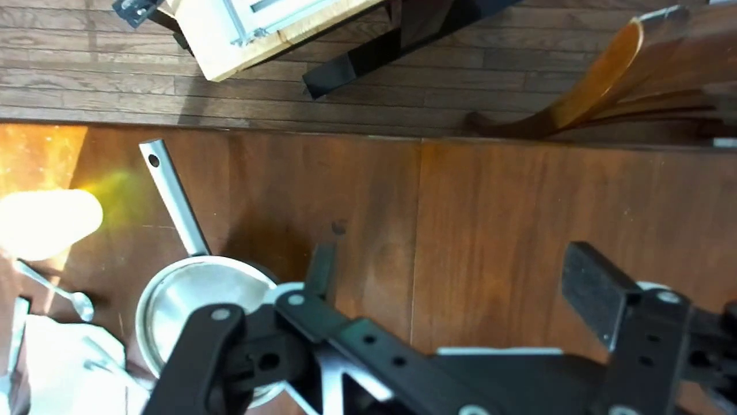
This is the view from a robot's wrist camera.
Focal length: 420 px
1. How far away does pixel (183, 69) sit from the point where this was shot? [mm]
About 1316 millimetres
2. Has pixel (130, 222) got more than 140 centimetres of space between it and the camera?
No
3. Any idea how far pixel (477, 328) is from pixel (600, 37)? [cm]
About 102.7 centimetres
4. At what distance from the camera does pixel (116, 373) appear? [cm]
About 60.4 centimetres
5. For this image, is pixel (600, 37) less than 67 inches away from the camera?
Yes
